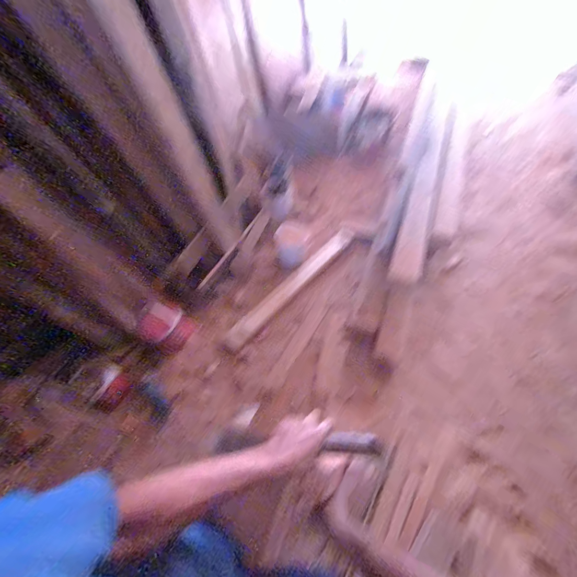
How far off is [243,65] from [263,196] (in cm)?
85.0

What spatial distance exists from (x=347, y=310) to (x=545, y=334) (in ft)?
3.67

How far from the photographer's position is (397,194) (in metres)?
1.92

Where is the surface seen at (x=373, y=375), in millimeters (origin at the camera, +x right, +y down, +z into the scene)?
(422, 429, 1501)

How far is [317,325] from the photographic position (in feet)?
5.89

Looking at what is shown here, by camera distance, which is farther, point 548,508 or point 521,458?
point 521,458

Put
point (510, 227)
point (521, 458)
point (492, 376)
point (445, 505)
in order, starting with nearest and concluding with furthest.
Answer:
point (445, 505)
point (521, 458)
point (492, 376)
point (510, 227)

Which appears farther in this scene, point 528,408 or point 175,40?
point 528,408

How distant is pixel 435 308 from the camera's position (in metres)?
1.93

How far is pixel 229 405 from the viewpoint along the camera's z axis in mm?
1619

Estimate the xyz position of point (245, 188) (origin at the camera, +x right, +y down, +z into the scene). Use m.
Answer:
(-0.287, -0.671, 2.052)

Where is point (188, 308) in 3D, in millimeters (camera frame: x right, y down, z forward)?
(-597, 117, 1814)

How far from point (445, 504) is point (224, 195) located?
6.166 ft

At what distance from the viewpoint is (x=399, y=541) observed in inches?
42.31

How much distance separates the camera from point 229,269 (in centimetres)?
200.4

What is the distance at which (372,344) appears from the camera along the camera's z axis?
1552 millimetres

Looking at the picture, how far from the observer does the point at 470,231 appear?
223.5 cm

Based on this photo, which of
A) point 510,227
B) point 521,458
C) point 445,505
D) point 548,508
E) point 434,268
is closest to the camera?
point 445,505

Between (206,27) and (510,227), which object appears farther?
(510,227)

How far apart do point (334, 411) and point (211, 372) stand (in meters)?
0.68

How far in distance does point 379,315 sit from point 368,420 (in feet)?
1.72

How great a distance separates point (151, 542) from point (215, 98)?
1989mm

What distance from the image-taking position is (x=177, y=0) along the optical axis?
56.28 inches
